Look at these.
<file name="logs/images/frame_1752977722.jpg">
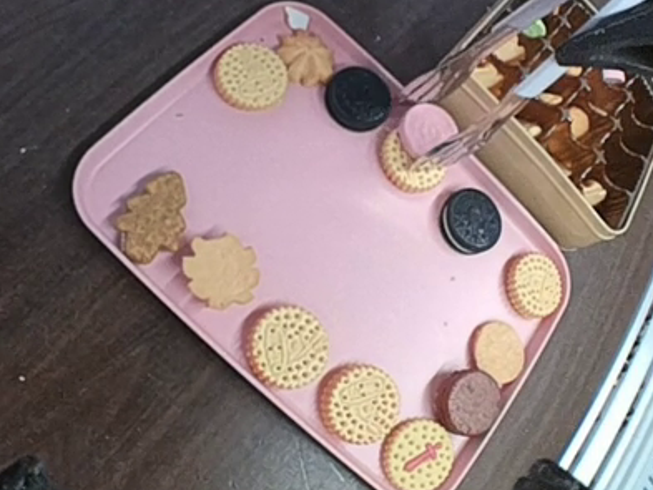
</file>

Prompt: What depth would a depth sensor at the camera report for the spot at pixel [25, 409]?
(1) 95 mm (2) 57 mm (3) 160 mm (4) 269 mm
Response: 4

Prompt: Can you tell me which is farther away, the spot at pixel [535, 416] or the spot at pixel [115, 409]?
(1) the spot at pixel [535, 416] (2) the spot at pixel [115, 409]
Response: 1

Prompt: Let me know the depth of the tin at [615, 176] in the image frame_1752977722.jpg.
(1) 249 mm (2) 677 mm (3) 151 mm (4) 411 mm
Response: 4

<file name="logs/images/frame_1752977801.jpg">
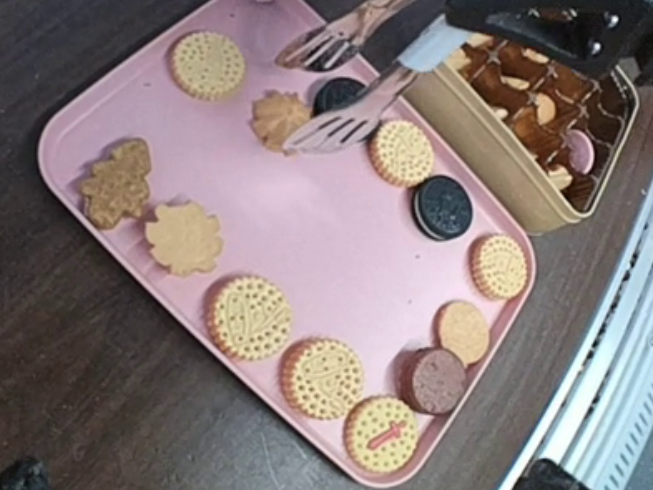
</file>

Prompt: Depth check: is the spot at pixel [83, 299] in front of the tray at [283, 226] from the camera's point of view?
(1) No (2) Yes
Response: 2

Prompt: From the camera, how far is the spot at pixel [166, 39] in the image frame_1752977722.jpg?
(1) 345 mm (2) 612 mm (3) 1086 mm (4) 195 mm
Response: 1

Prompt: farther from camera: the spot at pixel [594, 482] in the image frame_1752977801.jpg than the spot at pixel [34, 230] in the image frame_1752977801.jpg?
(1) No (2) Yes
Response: 2

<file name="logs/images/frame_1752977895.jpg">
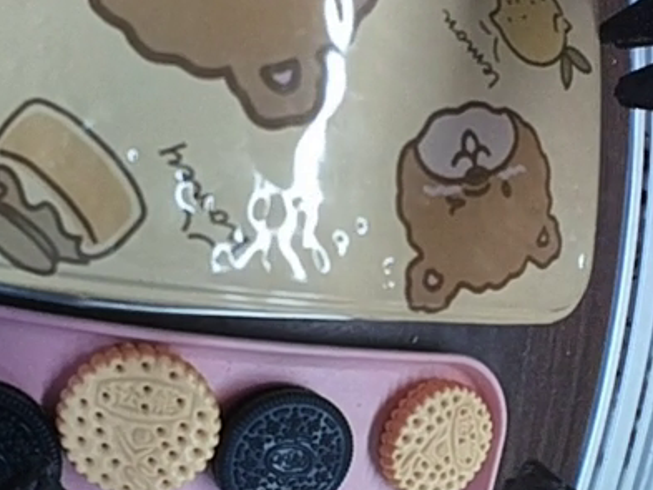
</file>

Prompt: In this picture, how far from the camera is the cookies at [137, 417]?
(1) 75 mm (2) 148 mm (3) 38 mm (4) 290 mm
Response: 2

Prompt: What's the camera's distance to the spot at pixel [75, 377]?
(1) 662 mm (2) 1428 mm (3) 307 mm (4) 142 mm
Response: 4

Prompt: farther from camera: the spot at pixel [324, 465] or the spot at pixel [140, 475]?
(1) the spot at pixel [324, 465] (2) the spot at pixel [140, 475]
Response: 1

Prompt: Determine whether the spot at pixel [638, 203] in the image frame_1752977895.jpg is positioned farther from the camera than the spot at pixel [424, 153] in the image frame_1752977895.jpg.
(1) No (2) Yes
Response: 2

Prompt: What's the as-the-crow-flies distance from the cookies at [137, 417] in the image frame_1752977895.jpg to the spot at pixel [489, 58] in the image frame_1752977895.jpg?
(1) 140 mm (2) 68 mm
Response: 1

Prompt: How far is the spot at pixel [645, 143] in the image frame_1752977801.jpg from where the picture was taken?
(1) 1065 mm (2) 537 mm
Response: 2

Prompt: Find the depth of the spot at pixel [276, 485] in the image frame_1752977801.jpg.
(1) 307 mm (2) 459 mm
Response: 1

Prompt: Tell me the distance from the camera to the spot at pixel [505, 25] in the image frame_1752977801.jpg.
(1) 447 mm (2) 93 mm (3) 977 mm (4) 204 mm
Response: 4

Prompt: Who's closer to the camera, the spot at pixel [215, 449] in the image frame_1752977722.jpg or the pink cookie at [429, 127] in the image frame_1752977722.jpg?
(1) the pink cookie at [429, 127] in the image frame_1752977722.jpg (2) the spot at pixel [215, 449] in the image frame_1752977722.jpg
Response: 2

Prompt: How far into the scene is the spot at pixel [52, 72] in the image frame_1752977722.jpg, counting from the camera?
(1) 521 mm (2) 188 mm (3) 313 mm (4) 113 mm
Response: 3

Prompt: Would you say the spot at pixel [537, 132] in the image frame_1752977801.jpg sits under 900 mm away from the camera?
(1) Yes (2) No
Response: 1

